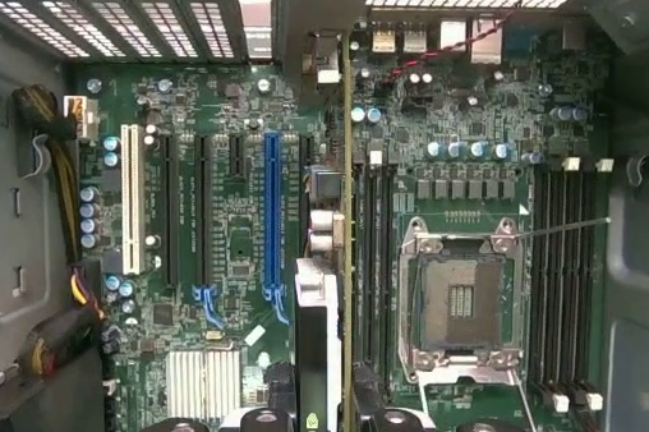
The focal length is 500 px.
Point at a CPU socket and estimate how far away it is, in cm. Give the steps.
Pixel: (459, 279)
Edge pixels: (461, 234), (461, 377)
Span in pixels = 377 - 234 = 143 px
Physical span ~ 8.6 cm
Depth = focal length * physical span / span in pixels = 500 * 8.6 / 143 = 30.1 cm
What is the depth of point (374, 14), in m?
0.271
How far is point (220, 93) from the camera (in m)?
0.300
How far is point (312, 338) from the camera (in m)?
0.132
